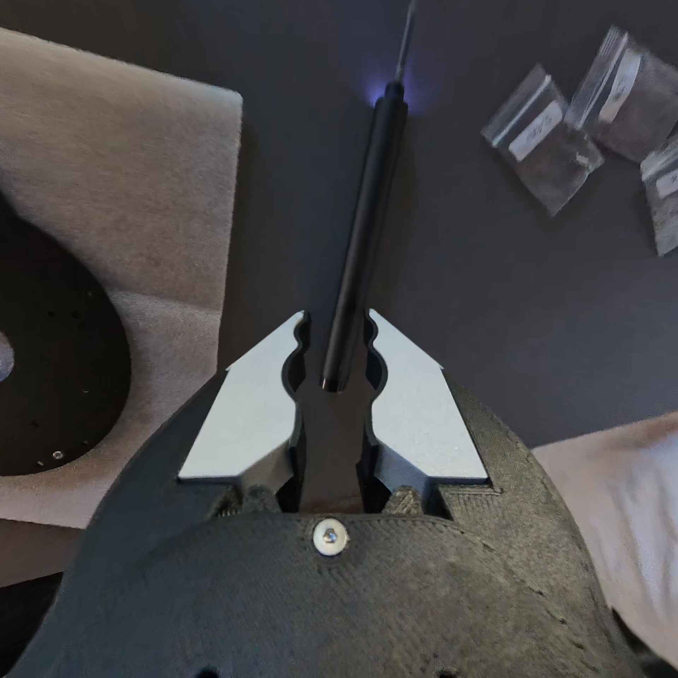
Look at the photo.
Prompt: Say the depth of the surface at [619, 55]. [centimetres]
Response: I'd estimate 14.4 cm.

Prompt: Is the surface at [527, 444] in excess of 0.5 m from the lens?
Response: No

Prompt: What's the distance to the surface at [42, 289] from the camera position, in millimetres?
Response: It's 152 mm away.

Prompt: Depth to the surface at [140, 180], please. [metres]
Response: That's 0.145 m.

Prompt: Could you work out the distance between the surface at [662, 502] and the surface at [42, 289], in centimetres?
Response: Just about 46.5 cm.

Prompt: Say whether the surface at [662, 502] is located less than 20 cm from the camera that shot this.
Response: No

